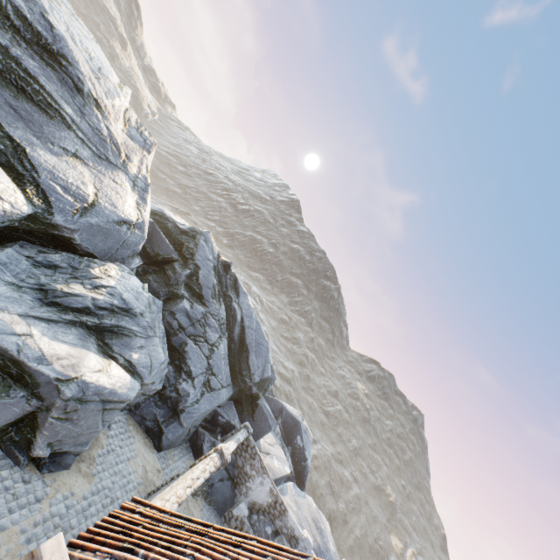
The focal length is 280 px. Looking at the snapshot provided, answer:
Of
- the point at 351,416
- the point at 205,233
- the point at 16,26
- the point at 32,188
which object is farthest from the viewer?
the point at 351,416

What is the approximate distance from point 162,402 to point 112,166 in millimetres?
10805

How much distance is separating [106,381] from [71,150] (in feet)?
26.8

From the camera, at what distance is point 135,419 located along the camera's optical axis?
12.5 metres

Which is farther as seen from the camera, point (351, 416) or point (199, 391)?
point (351, 416)

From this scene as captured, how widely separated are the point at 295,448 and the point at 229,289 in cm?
1551

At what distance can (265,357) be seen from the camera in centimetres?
2141

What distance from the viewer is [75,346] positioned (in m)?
8.31

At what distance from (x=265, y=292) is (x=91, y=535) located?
75608mm

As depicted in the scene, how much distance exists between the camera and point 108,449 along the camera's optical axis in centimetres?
1009

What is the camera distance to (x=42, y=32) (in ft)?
31.4

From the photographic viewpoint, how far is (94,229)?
989 cm

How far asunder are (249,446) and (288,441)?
9.87m

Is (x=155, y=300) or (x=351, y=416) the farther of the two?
(x=351, y=416)

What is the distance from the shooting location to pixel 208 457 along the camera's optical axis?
10195 mm

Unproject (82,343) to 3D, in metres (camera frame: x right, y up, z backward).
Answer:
(-6.09, -1.96, -8.64)

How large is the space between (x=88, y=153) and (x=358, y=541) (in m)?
55.0

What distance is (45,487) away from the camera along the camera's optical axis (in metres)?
7.34

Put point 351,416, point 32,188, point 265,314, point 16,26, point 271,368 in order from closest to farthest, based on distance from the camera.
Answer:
point 32,188, point 16,26, point 271,368, point 265,314, point 351,416

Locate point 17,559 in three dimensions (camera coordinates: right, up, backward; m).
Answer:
(-5.63, -5.98, -5.99)

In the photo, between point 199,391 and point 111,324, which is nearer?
point 111,324

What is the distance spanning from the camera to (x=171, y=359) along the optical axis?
14078 mm

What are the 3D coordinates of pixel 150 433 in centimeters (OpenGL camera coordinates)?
(-591, -703, -1281)
